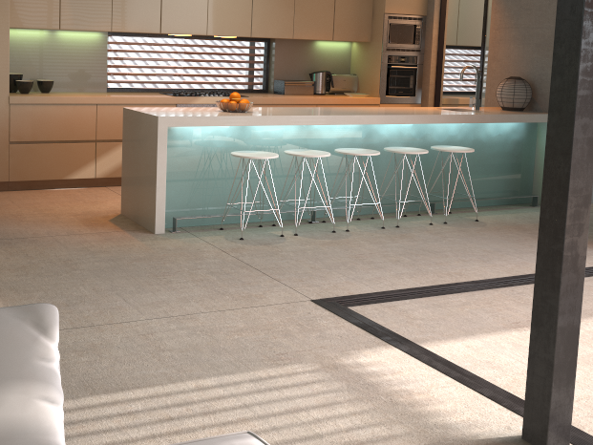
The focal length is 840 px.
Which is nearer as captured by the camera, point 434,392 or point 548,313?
point 548,313

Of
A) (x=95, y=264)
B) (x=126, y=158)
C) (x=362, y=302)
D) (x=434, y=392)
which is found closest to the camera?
(x=434, y=392)

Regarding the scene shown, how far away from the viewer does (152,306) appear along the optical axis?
15.4ft

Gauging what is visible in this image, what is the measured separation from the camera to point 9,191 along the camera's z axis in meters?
7.77

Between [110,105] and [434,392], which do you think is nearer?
[434,392]

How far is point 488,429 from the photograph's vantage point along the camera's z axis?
3472mm

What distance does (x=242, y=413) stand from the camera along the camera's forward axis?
11.3 ft

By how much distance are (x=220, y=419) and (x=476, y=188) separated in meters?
5.31

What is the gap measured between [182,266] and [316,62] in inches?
196

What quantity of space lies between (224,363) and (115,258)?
195cm

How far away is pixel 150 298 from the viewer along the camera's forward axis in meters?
4.84

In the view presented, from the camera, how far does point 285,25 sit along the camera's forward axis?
9138mm

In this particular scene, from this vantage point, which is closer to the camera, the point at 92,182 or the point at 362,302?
the point at 362,302

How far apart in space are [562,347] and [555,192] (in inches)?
22.5

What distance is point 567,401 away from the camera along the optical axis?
3.32 metres

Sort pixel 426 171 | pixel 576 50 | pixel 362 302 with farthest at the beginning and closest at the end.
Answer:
pixel 426 171, pixel 362 302, pixel 576 50

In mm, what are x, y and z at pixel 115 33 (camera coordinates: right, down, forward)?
(-1919, -1994, 8695)

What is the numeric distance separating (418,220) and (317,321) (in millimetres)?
3040

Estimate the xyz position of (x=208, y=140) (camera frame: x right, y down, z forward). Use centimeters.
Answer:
(-70, -65, 664)

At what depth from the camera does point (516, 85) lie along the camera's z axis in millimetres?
8353

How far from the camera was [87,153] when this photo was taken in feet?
26.5

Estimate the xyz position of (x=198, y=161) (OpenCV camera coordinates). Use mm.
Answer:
(-779, -479, 6632)

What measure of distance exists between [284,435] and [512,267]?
316 cm
